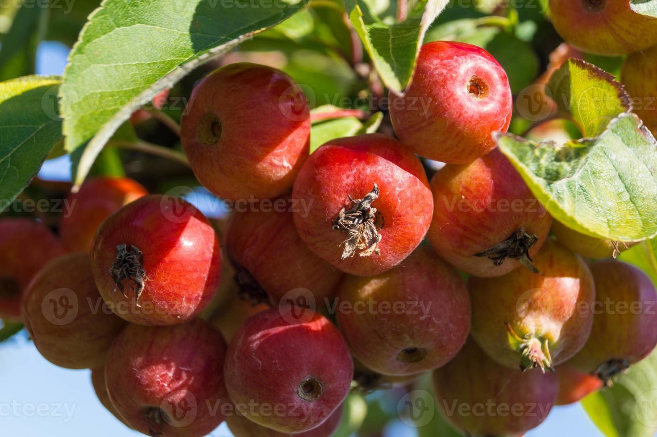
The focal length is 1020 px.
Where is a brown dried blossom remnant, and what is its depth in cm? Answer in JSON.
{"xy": [359, 225], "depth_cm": 25.4}
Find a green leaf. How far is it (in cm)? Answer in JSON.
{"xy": [587, 96], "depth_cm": 26.9}
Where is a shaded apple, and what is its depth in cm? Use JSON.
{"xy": [69, 314], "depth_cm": 28.6}
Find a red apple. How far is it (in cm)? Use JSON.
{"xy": [363, 203], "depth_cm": 25.3}
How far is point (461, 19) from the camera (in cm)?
35.1
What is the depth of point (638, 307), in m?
0.298
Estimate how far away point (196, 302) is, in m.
0.272
